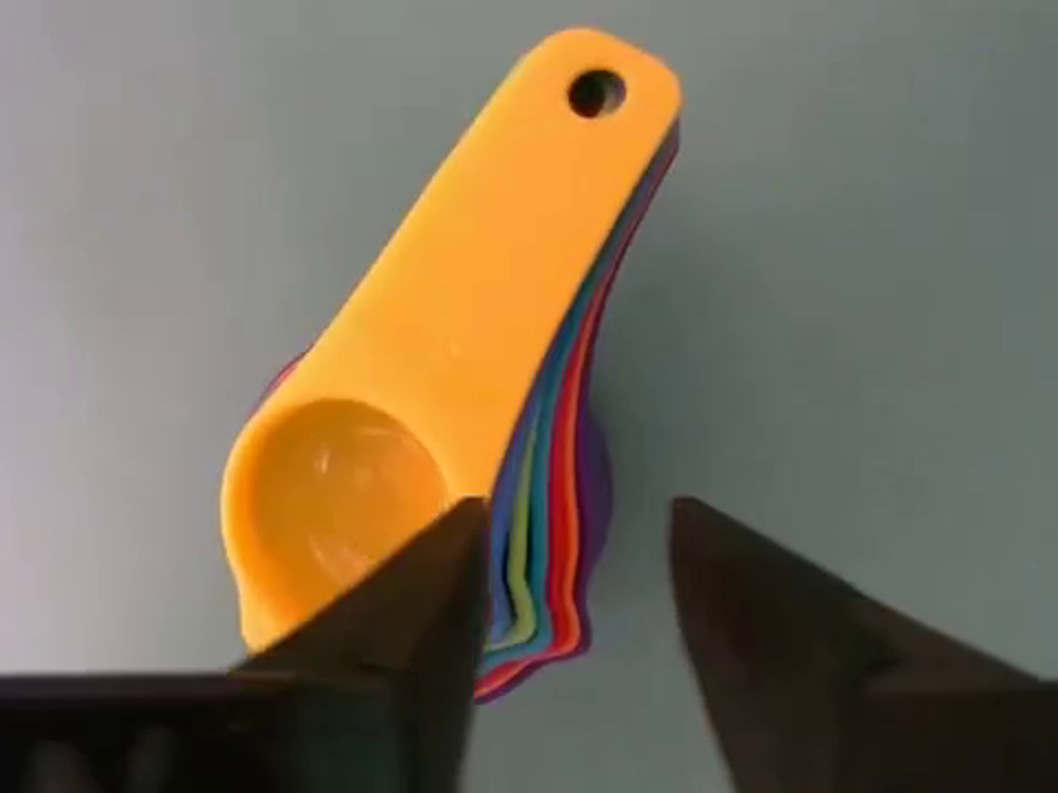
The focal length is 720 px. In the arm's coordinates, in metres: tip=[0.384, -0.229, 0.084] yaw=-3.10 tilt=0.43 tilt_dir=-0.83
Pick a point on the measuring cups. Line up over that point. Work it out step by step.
Measuring cups: at (446, 419)
Going straight down, the gripper lands at: (638, 473)
Error right in the picture ≈ -0.022 m
Error up in the picture ≈ 0.017 m
Picture right, in the arm's axes = (cos(yaw), sin(yaw)) = (cos(-3.10), sin(-3.10)) = (-0.999, -0.042)
Picture up, in the arm's axes = (-sin(yaw), cos(yaw)) = (0.042, -0.999)
Move = error right × picture right + error up × picture up = -0.022 × (-0.999, -0.042) + 0.017 × (0.042, -0.999) = (0.023, -0.016) m
Goal = tip + move = (0.384, -0.229) + (0.023, -0.016) = (0.407, -0.245) m
Distance to move = √(0.023² + (-0.016)²) = 0.028 m
Already lined up (within 0.02 m)? 0.028 ≥ 0.02, so no
